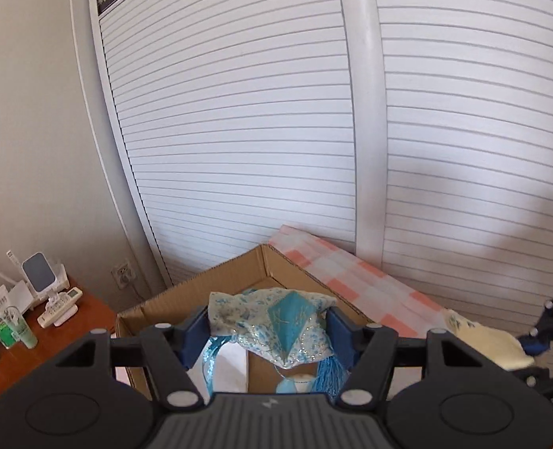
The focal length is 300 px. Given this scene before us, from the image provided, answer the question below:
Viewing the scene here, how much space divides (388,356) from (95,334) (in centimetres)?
9.5

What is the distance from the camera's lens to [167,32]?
53.5 cm

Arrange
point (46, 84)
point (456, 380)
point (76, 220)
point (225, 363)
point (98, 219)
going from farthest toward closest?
point (98, 219), point (76, 220), point (46, 84), point (225, 363), point (456, 380)

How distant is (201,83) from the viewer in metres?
0.566

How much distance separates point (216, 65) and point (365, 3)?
12.70 inches

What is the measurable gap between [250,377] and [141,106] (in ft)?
2.334

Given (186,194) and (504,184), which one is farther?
(186,194)

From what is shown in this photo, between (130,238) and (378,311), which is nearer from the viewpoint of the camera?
(378,311)

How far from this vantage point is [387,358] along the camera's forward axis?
74 millimetres

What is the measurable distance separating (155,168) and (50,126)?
0.367 m

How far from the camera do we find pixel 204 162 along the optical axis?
0.675m

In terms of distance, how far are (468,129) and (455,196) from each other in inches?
4.09

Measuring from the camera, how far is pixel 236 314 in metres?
0.138

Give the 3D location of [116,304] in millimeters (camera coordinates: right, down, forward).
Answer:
(-588, 286, 947)

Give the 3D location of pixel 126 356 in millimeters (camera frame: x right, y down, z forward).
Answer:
(-52, 45, 85)

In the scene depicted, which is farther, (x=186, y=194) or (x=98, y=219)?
(x=98, y=219)

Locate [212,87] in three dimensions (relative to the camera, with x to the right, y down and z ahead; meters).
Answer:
(-0.130, -0.287, 0.557)

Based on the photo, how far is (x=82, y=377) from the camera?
5.7 centimetres

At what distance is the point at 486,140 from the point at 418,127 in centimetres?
10.3

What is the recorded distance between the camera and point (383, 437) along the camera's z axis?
4.4cm

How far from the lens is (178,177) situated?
29.58 inches

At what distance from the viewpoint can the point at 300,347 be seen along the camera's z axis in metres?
0.131

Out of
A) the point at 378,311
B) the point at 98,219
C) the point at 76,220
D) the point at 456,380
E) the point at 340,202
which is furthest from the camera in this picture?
the point at 98,219
